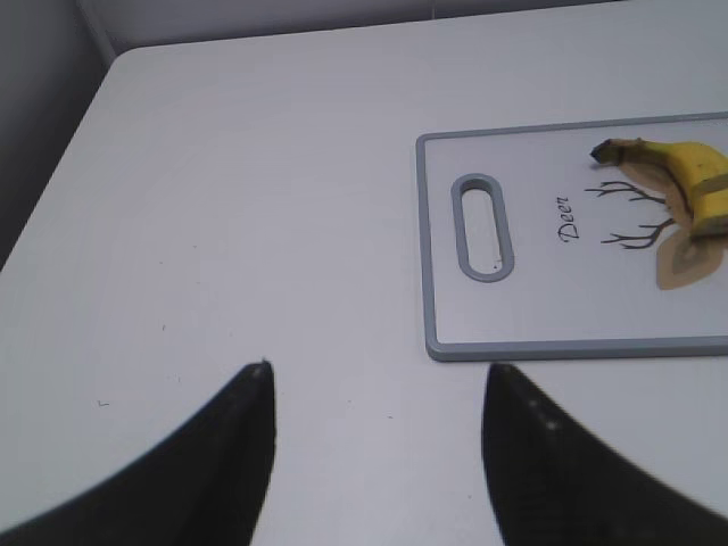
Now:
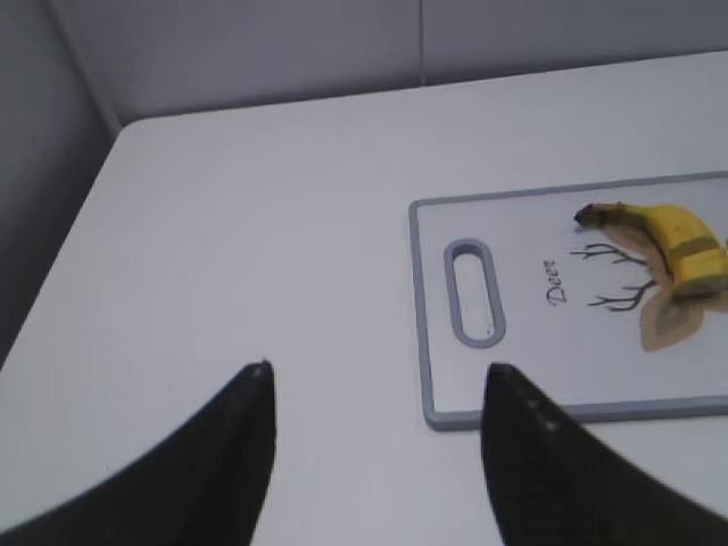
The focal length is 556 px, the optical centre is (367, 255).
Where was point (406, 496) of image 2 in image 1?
[405, 426]
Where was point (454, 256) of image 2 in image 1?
[462, 191]
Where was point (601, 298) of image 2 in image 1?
[615, 236]
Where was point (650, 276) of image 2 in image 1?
[668, 215]
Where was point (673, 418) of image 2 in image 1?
[686, 356]
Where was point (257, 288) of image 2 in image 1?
[256, 219]
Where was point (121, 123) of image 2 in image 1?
[115, 52]
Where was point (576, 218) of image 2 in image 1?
[592, 155]
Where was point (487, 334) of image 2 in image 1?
[494, 269]
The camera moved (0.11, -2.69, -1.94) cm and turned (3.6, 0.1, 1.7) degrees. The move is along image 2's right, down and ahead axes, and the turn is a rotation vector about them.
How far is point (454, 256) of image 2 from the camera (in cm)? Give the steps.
Same point in image 1: (462, 191)
Lens distortion: small
Without the rotation = (462, 191) rotated by (-3.6, -0.1, -1.7) degrees = (459, 223)
Disparity in y = 223 - 256 = -33 px
Pixels from centre = 223 - 255 = -32 px
Depth = (focal length * move down - pixels from centre * move ahead) / disparity = (556 * (-2.69) - (-32) * (-1.94)) / (-33) = (-1495.64 - 62.08) / (-33) = -1557.72 / (-33) = 47.2 cm
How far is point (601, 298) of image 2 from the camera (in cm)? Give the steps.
Same point in image 1: (615, 236)
Lens distortion: small
Without the rotation = (615, 236) rotated by (-3.6, -0.1, -1.7) degrees = (614, 264)
Disparity in y = 264 - 298 = -34 px
Pixels from centre = 264 - 255 = 9 px
Depth = (focal length * move down - pixels from centre * move ahead) / disparity = (556 * (-2.69) - 9 * (-1.94)) / (-34) = (-1495.64 - (-17.46)) / (-34) = -1478.18 / (-34) = 43.5 cm
